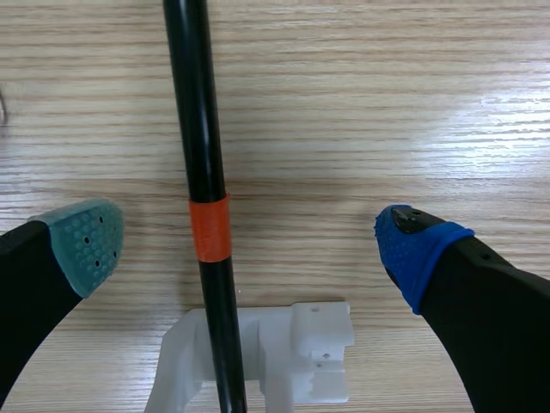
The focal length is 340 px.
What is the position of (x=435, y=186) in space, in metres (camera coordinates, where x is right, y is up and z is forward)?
(0.064, 0.008, 0.138)

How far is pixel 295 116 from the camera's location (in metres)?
0.124

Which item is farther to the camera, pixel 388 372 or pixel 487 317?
pixel 388 372

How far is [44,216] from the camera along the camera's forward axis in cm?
9.3

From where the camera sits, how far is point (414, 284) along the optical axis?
0.316 feet

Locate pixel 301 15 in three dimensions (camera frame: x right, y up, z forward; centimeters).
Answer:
(0.7, 6.2, 10.9)

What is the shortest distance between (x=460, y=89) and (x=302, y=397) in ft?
0.453

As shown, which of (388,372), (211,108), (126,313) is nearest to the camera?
(211,108)

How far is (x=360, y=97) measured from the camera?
0.121 metres

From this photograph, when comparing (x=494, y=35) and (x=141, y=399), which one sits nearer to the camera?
(x=494, y=35)

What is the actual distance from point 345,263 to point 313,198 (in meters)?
0.037

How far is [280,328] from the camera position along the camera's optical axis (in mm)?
154

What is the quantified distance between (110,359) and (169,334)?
0.176 feet

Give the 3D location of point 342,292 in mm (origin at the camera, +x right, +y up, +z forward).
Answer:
(30, -42, 162)

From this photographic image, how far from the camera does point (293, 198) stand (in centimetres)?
13.9

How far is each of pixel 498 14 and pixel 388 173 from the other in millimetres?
63

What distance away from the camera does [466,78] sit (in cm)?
11.9

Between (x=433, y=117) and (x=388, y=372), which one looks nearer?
(x=433, y=117)

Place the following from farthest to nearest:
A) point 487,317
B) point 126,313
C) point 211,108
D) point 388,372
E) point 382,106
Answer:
1. point 388,372
2. point 126,313
3. point 382,106
4. point 211,108
5. point 487,317

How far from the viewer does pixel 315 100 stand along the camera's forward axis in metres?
0.121

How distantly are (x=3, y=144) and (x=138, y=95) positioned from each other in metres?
0.057

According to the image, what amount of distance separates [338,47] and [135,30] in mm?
67

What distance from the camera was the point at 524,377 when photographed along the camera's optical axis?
6.3 centimetres
